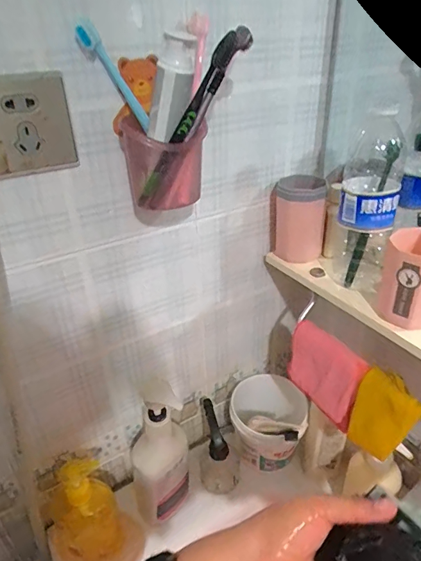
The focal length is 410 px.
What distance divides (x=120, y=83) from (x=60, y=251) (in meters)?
0.189

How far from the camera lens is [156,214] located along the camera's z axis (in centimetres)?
48.5

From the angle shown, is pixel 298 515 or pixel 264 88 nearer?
pixel 298 515

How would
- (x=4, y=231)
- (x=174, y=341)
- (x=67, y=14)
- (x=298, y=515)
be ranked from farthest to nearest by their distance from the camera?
(x=174, y=341), (x=4, y=231), (x=67, y=14), (x=298, y=515)

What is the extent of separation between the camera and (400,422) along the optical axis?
0.441 meters

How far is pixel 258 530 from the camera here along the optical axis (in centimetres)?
29.9

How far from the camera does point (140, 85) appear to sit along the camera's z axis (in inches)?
15.74

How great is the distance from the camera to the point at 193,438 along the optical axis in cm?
72.8

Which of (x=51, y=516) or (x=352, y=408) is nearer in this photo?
(x=352, y=408)

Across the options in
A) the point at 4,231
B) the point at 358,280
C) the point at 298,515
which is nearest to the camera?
the point at 298,515

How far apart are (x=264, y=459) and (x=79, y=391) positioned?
32.6cm

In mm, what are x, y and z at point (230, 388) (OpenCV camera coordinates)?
(36, 191, 726)

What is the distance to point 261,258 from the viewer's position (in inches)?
24.34

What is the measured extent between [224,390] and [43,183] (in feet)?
1.541

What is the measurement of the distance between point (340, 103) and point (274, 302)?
312 millimetres

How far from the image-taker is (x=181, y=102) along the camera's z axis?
36.7 centimetres

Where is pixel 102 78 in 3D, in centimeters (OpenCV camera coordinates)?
(-9.9, -18.5, 37.5)

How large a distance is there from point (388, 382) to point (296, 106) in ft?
1.155

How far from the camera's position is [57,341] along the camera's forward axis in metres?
0.504

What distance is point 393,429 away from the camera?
0.446 meters

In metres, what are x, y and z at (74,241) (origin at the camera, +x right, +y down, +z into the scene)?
(-0.152, -0.044, 0.459)

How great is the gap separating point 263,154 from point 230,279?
0.183 meters

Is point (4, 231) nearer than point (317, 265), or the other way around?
point (4, 231)
